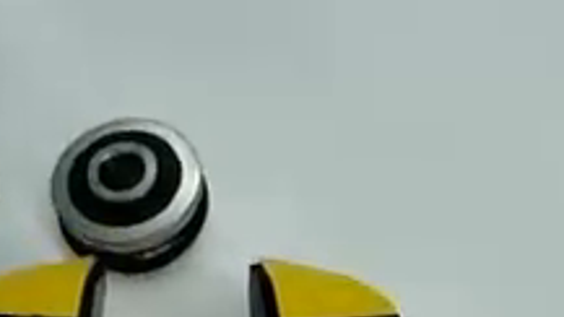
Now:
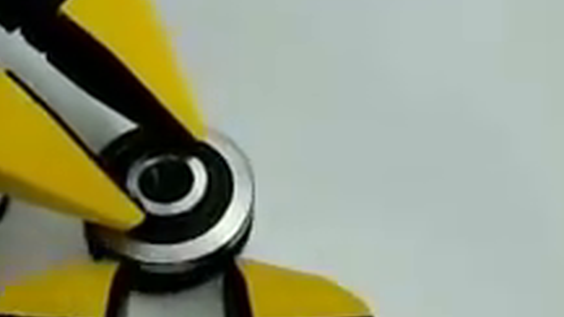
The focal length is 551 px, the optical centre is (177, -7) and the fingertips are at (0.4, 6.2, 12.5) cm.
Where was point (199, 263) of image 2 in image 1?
[156, 243]
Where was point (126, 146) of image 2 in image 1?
[91, 141]
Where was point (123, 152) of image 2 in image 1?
[88, 146]
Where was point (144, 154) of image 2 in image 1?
[106, 147]
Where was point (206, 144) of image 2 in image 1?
[162, 135]
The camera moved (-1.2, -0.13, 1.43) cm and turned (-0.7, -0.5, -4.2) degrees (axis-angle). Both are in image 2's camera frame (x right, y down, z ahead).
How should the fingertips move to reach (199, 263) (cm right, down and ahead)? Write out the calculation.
In image 1: (156, 243)
Lens distortion: too large to triangulate
Depth ≈ 11.3 cm
Right of the camera ≈ 0.5 cm
Down from the camera ≈ 6.0 cm
From the fingertips = (right, down, depth) - fingertips = (0.5, 6.0, 11.3) - (0.4, 6.2, 12.5) = (0.1, -0.2, -1.2) cm
Is that point where the fingertips would close? yes
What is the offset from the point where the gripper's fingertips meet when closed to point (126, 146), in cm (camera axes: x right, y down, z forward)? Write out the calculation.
In image 1: (91, 141)
Lens distortion: small
Corrected for the turn = (91, 141) rotated by (0.7, 0.5, 4.2) degrees = (86, 127)
Shift in x = 86 - 126 = -40 px
Pixels from centre = 86 - 177 = -91 px
Depth = (focal length * move right - pixels from centre * move ahead) / shift = (551 * (-1.2) - (-91) * 1.43) / (-40) = (-661.2 - (-130.13)) / (-40) = -531.07 / (-40) = 13.3 cm
Right of the camera = (x - centre x) * depth / focal length = (126 - 177) * 13.3 / 551 = -1.2 cm
Down from the camera = (y - centre y) * depth / focal length = (146 - (-7)) * 13.3 / 551 = 3.7 cm
From the fingertips = (right, down, depth) - fingertips = (-1.2, 3.7, 13.3) - (0.4, 6.2, 12.5) = (-1.6, -2.5, 0.8) cm
Is that point where the fingertips would close? no
